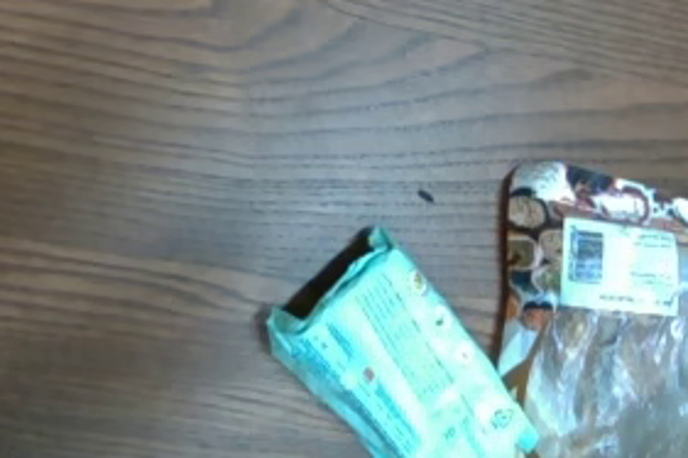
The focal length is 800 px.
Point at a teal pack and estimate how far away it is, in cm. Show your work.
Position in the image: (380, 351)
Edge pixels: (343, 419), (466, 331)
Apparent span = √((466 - 343)² + (419 - 331)²) = 151 px
Physical span ≈ 6.6 cm
Distance = focal length · physical span / apparent span = 800 · 6.6 / 151 = 35.0 cm
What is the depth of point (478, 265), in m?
0.38
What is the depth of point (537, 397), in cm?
36.3
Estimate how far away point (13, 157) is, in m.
0.34
